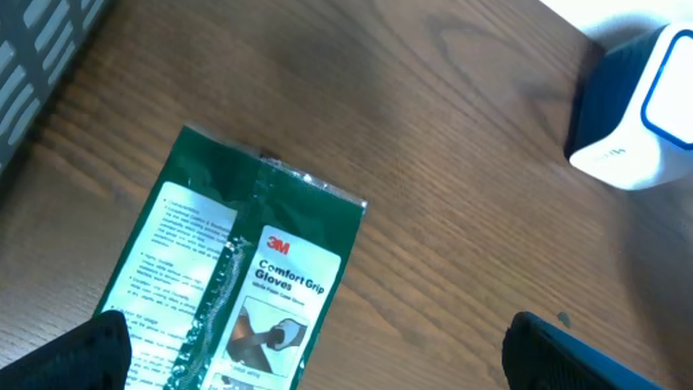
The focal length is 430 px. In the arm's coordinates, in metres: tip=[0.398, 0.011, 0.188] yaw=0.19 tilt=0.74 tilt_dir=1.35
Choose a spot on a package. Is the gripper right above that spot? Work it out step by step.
Package: pixel (232, 264)
Going straight down, the gripper lands at: (209, 296)
Offset right in the image ≈ 0.013 m
Offset up in the image ≈ 0.019 m
Image right, in the arm's axes = (cos(yaw), sin(yaw)) = (cos(0.19), sin(0.19)) = (0.982, 0.189)
Image up, in the arm's axes = (-sin(yaw), cos(yaw)) = (-0.189, 0.982)
Move = offset right × image right + offset up × image up = 0.013 × (0.982, 0.189) + 0.019 × (-0.189, 0.982) = (0.009, 0.021) m
Target = tip + move = (0.398, 0.011) + (0.009, 0.021) = (0.407, 0.032) m
Distance to move = √(0.009² + 0.021²) = 0.023 m
Lined up (within 0.02 m)? 0.023 ≥ 0.02, so no
